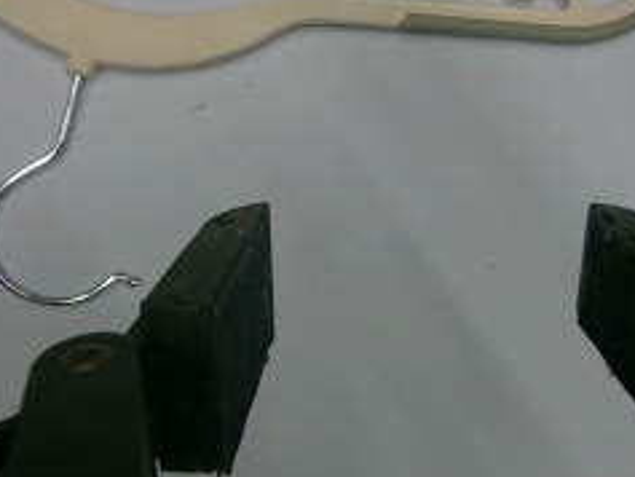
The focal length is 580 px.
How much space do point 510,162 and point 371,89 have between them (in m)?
0.058

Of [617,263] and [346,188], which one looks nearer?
[617,263]

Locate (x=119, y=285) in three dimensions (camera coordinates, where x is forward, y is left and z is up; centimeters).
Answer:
(20.2, 6.5, -1.5)

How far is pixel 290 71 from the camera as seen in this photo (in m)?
0.204

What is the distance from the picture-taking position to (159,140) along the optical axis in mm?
202

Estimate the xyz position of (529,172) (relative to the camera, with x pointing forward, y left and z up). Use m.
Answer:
(0.209, -0.079, 0.024)

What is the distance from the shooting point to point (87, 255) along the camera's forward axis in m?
0.201

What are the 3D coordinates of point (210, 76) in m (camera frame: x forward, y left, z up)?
(0.202, 0.037, 0.056)

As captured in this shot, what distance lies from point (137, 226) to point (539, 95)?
15.2 cm

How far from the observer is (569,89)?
0.210 metres

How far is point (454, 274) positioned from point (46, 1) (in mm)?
166

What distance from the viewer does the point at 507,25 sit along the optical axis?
0.206 meters

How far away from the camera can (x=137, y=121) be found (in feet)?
0.661

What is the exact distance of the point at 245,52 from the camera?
0.664 feet

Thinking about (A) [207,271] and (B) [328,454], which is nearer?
(A) [207,271]

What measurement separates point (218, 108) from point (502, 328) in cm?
12.8

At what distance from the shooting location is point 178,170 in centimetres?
20.2

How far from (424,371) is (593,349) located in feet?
0.214

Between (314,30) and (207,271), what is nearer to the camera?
(207,271)

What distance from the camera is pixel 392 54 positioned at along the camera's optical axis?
0.676ft

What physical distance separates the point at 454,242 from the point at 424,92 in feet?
0.183
